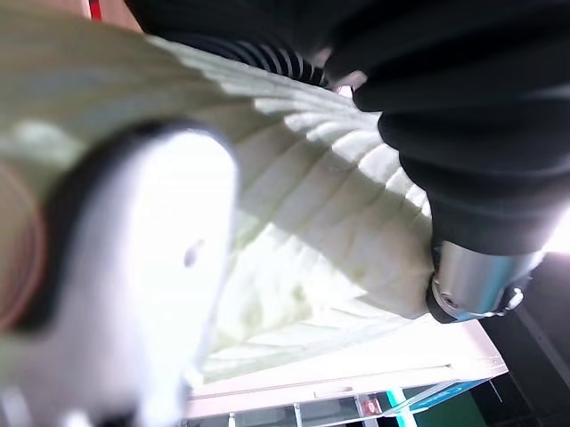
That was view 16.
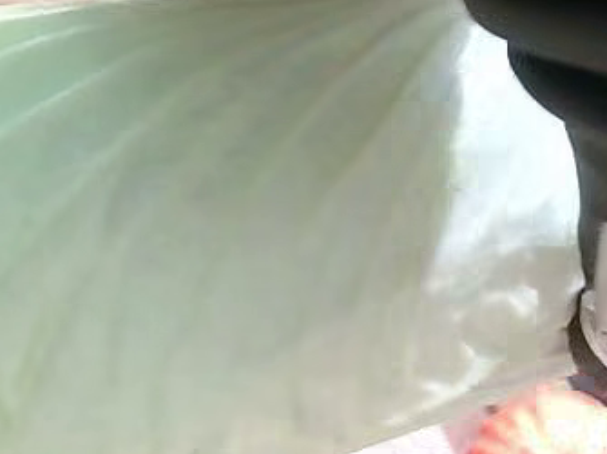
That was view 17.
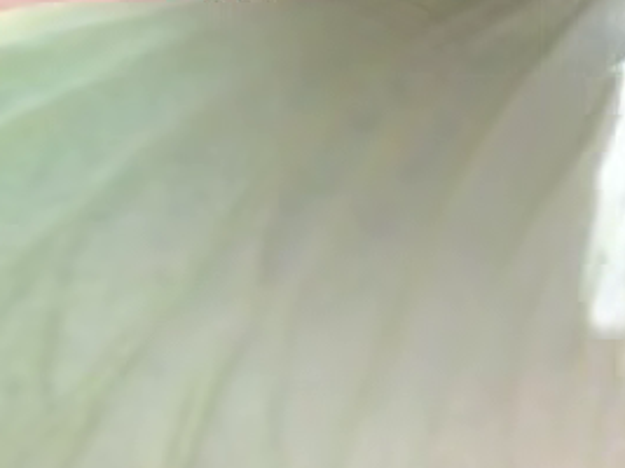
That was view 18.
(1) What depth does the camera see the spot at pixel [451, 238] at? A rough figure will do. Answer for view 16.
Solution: 8 cm.
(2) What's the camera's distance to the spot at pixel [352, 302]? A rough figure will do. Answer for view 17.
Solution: 12 cm.
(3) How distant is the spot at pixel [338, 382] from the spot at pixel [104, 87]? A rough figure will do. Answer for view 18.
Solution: 6 cm.
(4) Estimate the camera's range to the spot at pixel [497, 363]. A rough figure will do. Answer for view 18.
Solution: 11 cm.
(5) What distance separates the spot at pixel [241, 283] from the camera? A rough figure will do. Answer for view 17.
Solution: 11 cm.
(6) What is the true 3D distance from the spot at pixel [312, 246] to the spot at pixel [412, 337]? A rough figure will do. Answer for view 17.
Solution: 3 cm.
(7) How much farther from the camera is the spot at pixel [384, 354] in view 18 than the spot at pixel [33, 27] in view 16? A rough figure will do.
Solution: 4 cm.
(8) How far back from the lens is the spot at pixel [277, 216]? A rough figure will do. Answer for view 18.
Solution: 11 cm.
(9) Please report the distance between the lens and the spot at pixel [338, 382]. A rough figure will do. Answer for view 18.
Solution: 11 cm.
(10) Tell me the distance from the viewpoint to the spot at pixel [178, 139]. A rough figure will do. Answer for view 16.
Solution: 6 cm.
